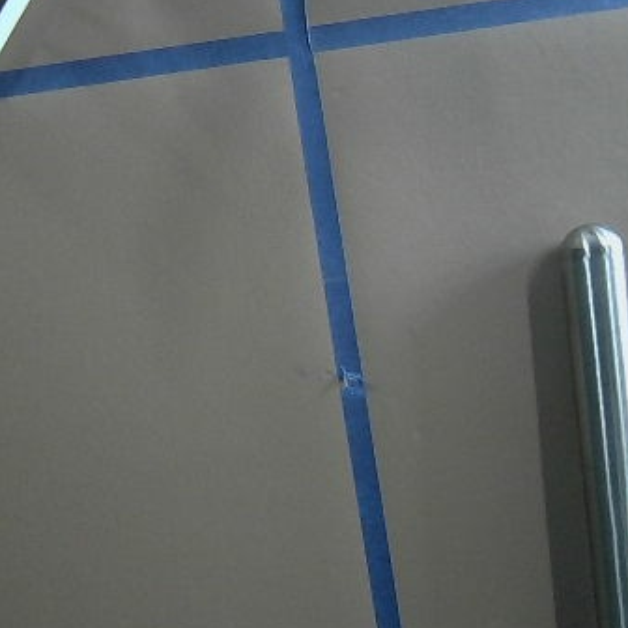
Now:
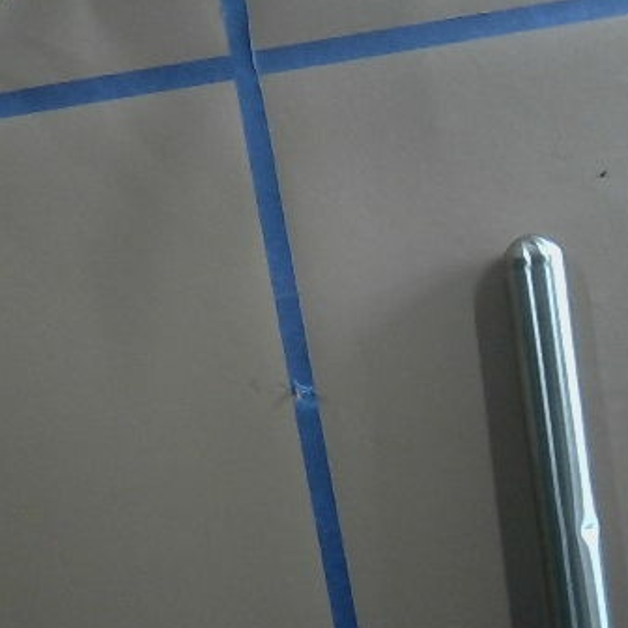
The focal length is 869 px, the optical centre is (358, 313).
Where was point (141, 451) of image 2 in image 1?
[183, 435]
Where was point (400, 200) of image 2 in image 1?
[456, 185]
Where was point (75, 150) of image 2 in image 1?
[124, 125]
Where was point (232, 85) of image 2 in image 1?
[286, 62]
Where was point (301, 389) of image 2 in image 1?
[349, 376]
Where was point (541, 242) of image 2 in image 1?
[600, 232]
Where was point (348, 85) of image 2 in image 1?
[405, 64]
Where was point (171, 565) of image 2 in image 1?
[210, 552]
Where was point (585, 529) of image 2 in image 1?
out of view
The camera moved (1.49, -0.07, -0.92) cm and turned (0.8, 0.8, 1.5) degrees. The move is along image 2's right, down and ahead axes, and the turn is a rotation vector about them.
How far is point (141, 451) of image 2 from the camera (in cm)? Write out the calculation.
Match in image 1: (183, 435)
Lens distortion: small
With the camera's turn undone = (183, 435) rotated by (-0.8, -0.8, -1.5) degrees = (173, 452)
Disparity in x = 173 - 141 = 32 px
Pixels from centre = 173 - 358 = -185 px
Depth = (focal length · move right - pixels from centre · move ahead) / disparity = (869 · 1.49 - (-185) · (-0.92)) / 32 = (1294.81 - 170.2) / 32 = 1124.61 / 32 = 35.1 cm
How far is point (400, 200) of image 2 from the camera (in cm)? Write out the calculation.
Match in image 1: (456, 185)
Lens distortion: small
With the camera's turn undone = (456, 185) rotated by (-0.8, -0.8, -1.5) degrees = (440, 195)
Disparity in x = 440 - 400 = 40 px
Pixels from centre = 440 - 358 = 82 px
Depth = (focal length · move right - pixels from centre · move ahead) / disparity = (869 · 1.49 - 82 · (-0.92)) / 40 = (1294.81 - (-75.44)) / 40 = 1370.25 / 40 = 34.3 cm
